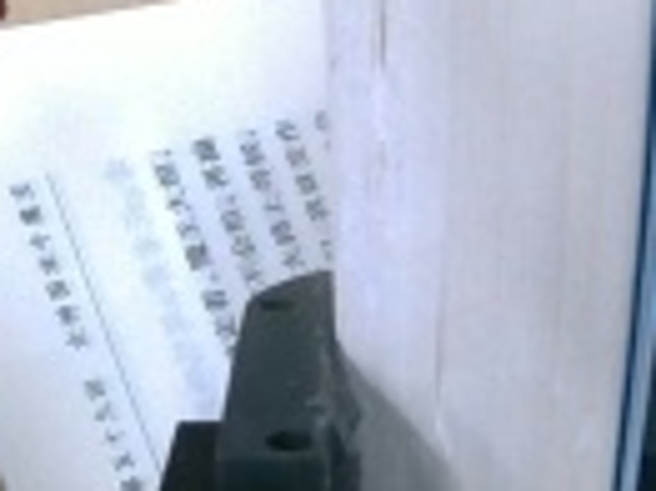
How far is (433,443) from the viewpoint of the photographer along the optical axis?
8.6 centimetres

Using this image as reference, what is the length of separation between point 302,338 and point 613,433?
36mm

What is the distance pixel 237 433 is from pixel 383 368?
1.5 cm

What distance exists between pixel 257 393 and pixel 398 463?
13mm

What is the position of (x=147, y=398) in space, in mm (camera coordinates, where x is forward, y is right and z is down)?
(143, -24, 20)

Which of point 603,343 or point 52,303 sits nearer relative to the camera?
point 603,343

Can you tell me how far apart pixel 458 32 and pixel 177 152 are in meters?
0.076

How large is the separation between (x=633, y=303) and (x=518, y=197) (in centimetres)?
1.1

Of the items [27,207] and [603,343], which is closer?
[603,343]

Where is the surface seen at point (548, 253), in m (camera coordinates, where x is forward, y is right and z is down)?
(0.076, 0.015, 0.001)

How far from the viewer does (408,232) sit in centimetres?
8.7

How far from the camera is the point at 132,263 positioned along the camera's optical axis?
0.144 m

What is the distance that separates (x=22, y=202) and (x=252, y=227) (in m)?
0.031

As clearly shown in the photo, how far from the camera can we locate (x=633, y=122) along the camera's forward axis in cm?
7.1

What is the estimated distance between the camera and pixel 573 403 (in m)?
0.077

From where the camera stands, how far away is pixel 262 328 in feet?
0.356

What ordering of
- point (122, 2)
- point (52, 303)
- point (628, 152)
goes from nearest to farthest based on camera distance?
point (628, 152) < point (52, 303) < point (122, 2)

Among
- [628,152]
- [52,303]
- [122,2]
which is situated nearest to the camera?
[628,152]

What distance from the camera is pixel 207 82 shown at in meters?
0.154

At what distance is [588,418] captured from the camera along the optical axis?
0.249 feet

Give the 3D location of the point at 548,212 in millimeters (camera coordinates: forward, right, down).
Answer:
(76, 15, -2)

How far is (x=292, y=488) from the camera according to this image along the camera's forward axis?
0.261 feet

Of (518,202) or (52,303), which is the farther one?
(52,303)
